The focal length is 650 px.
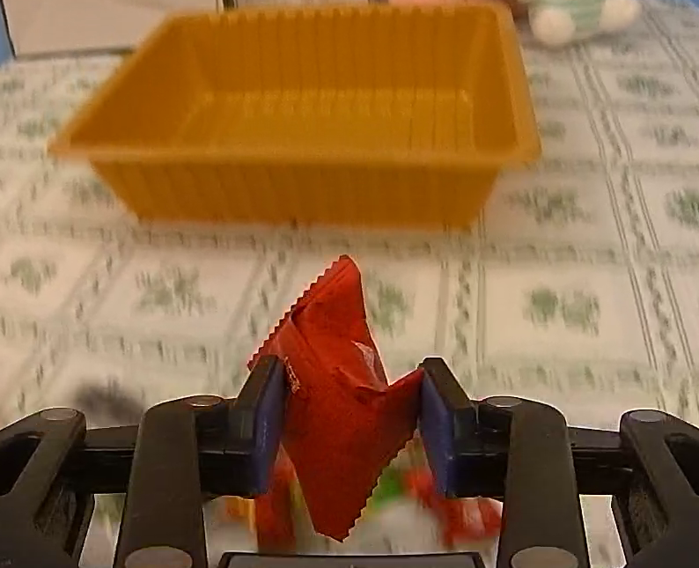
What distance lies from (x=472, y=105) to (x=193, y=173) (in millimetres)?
222

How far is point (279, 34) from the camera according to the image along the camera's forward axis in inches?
18.74

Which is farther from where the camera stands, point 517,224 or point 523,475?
point 517,224

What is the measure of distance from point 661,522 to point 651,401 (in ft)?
0.733

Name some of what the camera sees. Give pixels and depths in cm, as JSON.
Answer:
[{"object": "empty orange tray", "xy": [316, 99], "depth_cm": 49.1}]

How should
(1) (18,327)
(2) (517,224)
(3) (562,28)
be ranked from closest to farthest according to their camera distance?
(1) (18,327) < (2) (517,224) < (3) (562,28)

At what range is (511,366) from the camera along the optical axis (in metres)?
0.291

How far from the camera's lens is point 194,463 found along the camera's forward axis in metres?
0.080

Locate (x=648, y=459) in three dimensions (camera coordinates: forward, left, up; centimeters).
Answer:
(7.8, -3.9, -2.4)

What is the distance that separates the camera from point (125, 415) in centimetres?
26.1

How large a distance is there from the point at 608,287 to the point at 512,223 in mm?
72

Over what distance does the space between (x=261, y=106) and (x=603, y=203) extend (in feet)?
0.873

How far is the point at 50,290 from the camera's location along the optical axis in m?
0.355

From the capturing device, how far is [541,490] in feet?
0.243

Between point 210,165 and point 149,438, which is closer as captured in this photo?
point 149,438

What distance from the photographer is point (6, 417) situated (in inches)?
11.19

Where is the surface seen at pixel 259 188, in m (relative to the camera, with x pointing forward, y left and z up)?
(0.355, 0.049, 0.052)

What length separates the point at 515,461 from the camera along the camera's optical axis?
0.269 ft
